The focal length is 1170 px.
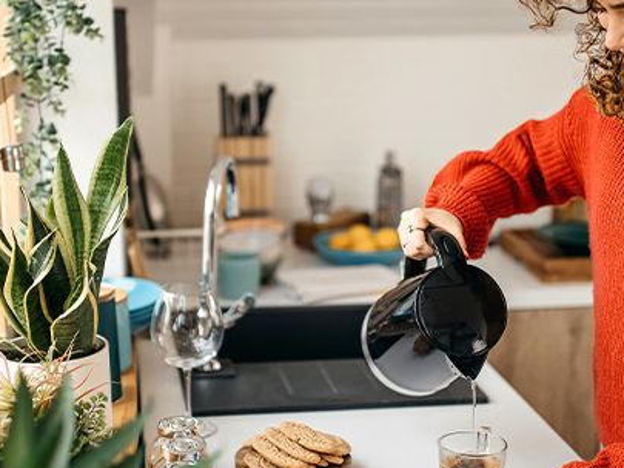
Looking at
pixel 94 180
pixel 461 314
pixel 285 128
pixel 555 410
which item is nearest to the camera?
pixel 461 314

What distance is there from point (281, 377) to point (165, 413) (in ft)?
1.01

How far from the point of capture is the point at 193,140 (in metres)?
3.89

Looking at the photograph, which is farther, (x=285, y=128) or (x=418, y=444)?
(x=285, y=128)

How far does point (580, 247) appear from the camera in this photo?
11.5 feet

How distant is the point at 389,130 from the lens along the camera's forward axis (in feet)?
13.1

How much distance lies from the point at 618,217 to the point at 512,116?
2.38 m

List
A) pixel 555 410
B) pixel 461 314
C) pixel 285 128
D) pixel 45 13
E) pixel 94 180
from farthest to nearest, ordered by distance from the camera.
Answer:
pixel 285 128
pixel 555 410
pixel 45 13
pixel 94 180
pixel 461 314

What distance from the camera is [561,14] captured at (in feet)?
12.5

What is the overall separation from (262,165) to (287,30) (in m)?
0.46

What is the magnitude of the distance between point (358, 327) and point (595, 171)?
41.7 inches

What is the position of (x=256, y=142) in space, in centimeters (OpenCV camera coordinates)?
(-18, -30, 380)

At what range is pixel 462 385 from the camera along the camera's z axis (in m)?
2.22

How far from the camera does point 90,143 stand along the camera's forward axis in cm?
262

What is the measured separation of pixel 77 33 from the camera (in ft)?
7.90

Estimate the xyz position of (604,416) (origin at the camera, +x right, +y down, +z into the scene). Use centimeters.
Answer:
(45, 28, 183)

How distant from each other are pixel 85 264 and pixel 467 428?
0.73 m

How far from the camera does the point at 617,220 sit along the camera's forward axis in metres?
1.72

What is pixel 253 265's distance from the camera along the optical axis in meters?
3.14

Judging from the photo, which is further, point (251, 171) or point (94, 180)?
point (251, 171)

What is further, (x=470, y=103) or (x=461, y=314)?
(x=470, y=103)

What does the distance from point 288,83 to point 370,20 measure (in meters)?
0.34

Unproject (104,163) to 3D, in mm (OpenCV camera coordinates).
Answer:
(-330, -111, 1857)
